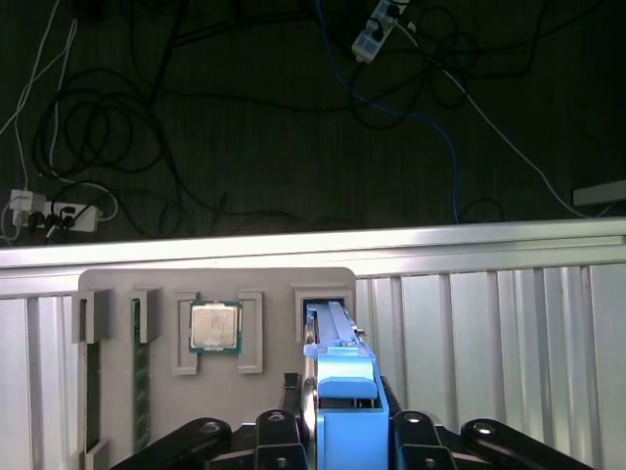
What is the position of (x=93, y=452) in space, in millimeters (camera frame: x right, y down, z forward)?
(-153, 148, 266)

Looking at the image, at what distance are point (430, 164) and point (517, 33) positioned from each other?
19.96 inches

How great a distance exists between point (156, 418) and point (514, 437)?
26.4cm

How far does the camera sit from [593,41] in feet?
3.987

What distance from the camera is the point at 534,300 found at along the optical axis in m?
0.315

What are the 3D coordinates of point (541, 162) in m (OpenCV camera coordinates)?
(0.717, -0.244, 1.202)

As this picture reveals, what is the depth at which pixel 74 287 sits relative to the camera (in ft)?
0.963

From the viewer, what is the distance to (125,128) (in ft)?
3.690

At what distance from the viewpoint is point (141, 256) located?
0.974ft

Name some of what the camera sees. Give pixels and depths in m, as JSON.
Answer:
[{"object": "grey parts holder", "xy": [273, 283], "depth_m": 0.295}, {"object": "processor chip", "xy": [216, 326], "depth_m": 0.280}, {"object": "disk", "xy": [330, 343], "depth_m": 0.148}]

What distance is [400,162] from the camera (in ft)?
3.831

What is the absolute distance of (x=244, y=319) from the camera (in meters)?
0.285

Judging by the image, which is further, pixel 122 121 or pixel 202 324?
pixel 122 121

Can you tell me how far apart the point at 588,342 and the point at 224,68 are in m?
1.129

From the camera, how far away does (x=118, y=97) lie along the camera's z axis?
3.696 ft

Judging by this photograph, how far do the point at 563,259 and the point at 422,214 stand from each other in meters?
0.861

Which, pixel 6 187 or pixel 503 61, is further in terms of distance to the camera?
pixel 503 61

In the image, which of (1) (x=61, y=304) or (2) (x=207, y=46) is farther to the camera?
(2) (x=207, y=46)
